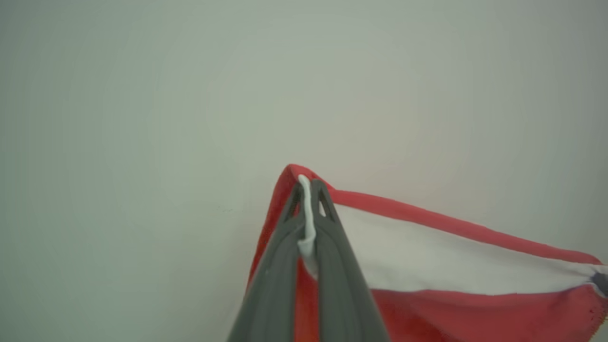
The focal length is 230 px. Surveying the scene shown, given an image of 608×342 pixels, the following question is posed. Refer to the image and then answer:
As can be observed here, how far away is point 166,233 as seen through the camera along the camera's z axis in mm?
274

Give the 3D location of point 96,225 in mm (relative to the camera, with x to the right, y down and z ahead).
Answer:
(-232, 50, 249)

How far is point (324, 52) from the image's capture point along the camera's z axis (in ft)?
0.883

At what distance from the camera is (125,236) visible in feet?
0.862

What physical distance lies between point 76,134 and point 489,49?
0.496 m

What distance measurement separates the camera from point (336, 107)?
0.283 m

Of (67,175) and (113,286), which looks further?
(113,286)

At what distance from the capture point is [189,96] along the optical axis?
249mm

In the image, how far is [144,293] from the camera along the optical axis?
11.18 inches

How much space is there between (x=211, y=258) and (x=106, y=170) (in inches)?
5.98

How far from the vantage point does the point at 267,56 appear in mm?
259

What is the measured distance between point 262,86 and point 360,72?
12.0 centimetres

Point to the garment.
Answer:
[428,256]

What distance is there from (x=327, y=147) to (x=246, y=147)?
0.328 ft

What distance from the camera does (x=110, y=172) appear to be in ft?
0.780

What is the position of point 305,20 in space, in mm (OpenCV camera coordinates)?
(2, -182, 259)
